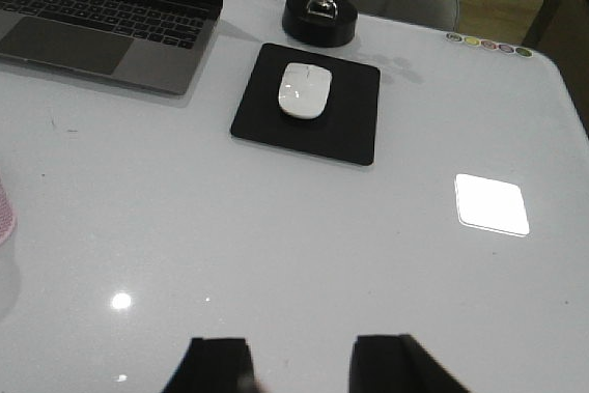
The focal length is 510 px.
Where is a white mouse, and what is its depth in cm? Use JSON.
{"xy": [306, 82], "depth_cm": 61.7}
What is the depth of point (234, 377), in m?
0.094
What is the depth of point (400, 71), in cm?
71.0
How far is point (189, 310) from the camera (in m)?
0.417
